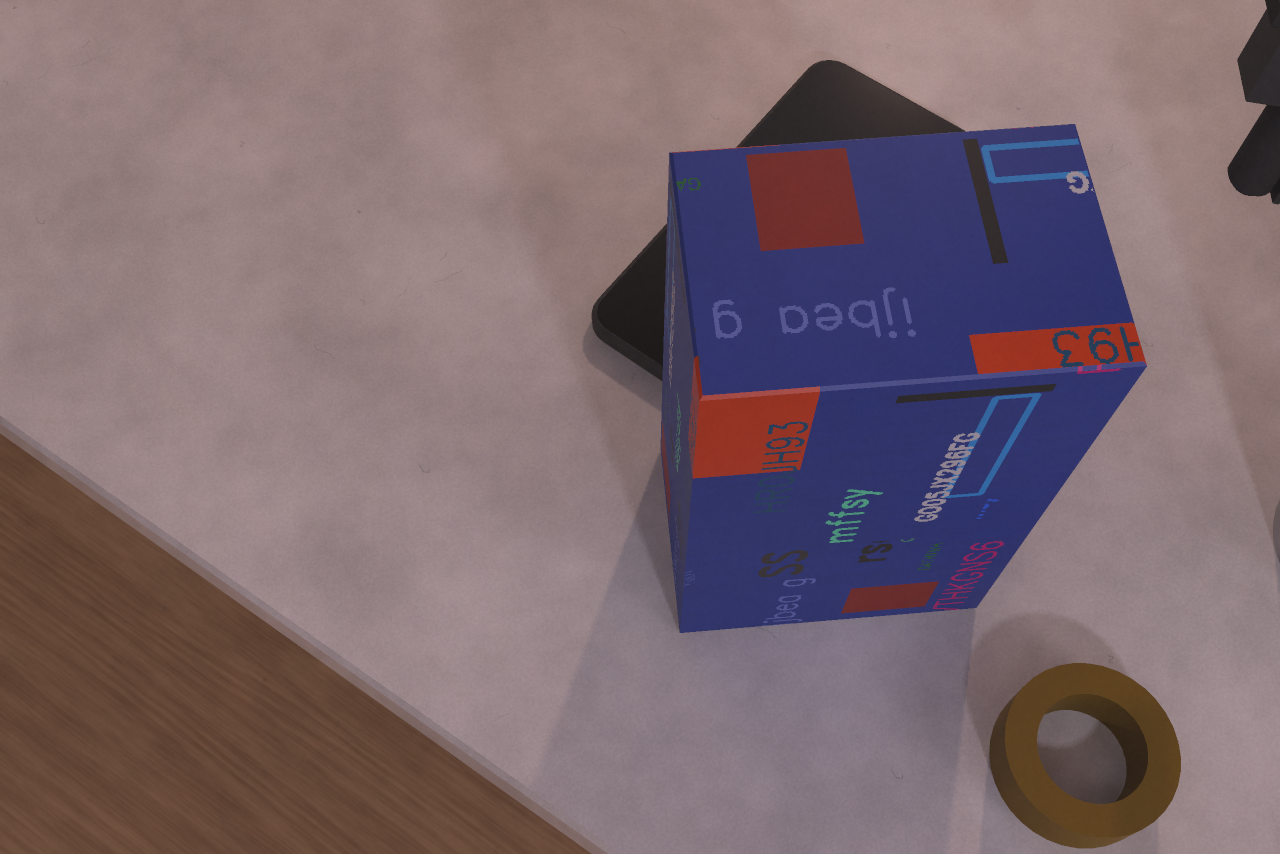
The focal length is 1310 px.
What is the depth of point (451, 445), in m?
0.446
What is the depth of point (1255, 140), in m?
0.351
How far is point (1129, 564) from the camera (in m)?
0.427
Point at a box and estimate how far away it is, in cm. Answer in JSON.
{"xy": [879, 367], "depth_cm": 27.7}
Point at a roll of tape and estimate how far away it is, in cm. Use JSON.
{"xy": [1132, 733], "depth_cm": 39.0}
